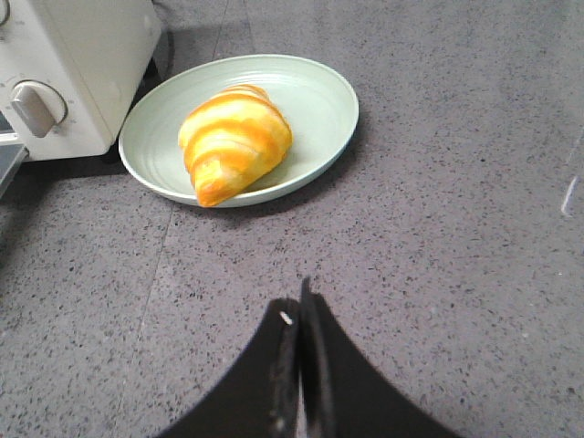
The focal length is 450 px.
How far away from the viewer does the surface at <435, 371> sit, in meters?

around 0.235 m

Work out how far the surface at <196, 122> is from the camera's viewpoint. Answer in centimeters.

around 31.5 cm

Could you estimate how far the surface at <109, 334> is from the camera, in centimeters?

around 27.3 cm

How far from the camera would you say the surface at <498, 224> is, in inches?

around 11.6 in

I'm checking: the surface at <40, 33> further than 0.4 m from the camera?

no

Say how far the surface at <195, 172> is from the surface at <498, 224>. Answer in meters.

around 0.201 m

